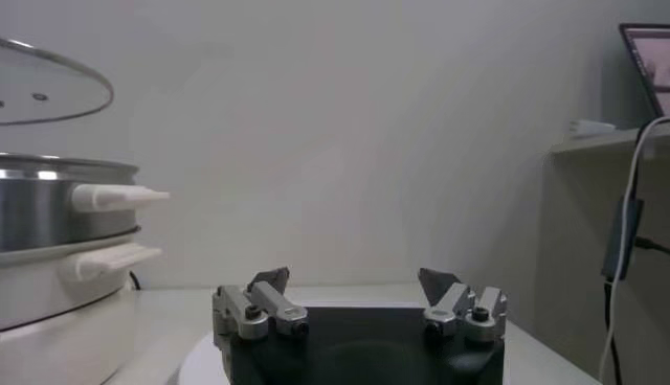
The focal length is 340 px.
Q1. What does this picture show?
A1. It shows a robot gripper over a white surface, with a stacked cooking pot on one side and a shelf holding a screen on the other.

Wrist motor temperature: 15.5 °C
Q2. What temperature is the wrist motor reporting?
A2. 15.5 °C

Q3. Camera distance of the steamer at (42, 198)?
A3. roughly 10.6 inches

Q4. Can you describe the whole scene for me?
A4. A robot gripper with two metal fingers on a black body reaches out over a white surface in front of a plain pale wall. On the left is a stacked cooking pot with white handles and a clear lid raised above it. On the right, part of a screen rests on a shelf, with cables hanging down beside it.

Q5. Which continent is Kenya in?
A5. Kenya is in Africa.

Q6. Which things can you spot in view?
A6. A gripper, a stacked pot with a clear lid, a white surface, a shelf, a screen and some cables.

